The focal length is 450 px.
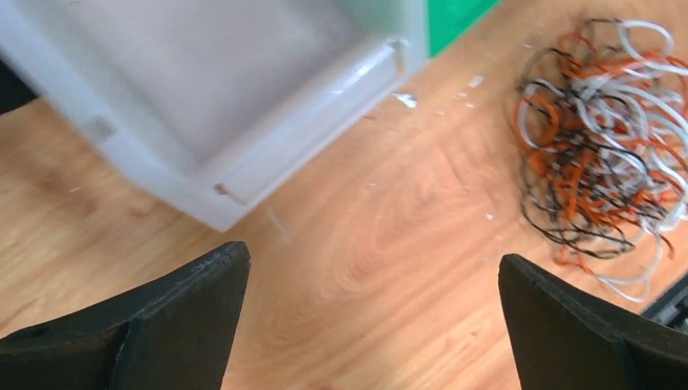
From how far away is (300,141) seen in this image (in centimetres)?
18.9

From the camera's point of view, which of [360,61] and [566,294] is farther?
[360,61]

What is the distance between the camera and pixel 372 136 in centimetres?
23.8

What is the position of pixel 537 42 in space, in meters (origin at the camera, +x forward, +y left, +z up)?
(0.251, -0.110, 0.087)

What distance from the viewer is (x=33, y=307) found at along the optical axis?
0.700 ft

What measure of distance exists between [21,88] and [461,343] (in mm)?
258

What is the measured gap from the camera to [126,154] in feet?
0.45

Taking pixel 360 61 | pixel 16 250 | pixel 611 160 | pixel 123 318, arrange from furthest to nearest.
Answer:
pixel 611 160, pixel 16 250, pixel 360 61, pixel 123 318

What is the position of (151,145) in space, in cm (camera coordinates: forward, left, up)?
(14.8, 6.1, 1.6)

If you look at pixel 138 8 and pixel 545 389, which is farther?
pixel 138 8

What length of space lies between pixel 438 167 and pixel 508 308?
0.420 ft

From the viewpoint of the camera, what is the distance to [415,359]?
0.27 metres

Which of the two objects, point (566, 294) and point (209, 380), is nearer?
point (566, 294)

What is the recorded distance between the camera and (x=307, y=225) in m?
0.24

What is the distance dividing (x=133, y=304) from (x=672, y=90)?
32.9cm

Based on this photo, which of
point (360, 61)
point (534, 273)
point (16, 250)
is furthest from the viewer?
point (16, 250)

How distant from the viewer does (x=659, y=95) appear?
0.27 metres

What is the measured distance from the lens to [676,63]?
0.28 meters

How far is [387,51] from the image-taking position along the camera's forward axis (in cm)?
18.6

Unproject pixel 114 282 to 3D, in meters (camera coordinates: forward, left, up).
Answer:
(0.220, 0.108, -0.042)

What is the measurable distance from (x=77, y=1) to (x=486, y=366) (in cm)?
29.1

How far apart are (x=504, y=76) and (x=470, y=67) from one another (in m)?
0.02

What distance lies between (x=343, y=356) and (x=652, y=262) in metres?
0.23
